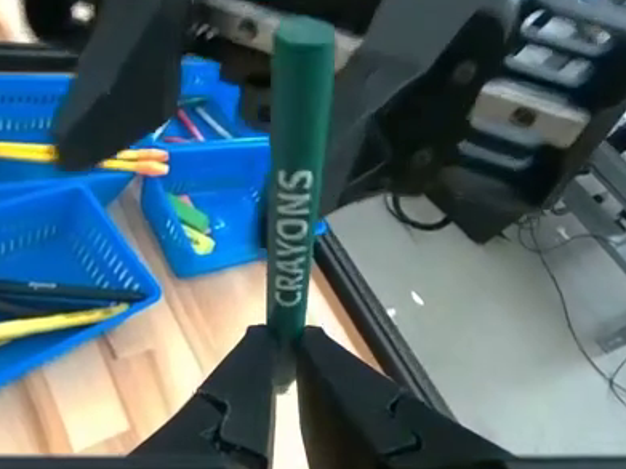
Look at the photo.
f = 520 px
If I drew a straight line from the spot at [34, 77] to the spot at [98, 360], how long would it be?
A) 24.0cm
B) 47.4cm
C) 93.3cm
A
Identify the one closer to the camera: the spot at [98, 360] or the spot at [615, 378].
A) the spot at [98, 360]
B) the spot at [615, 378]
A
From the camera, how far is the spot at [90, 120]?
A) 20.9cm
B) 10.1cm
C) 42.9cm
B
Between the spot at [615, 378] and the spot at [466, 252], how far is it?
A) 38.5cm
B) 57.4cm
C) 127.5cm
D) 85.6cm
D
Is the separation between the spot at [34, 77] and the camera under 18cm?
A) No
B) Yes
A
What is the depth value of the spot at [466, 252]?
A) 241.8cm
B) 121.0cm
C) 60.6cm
A
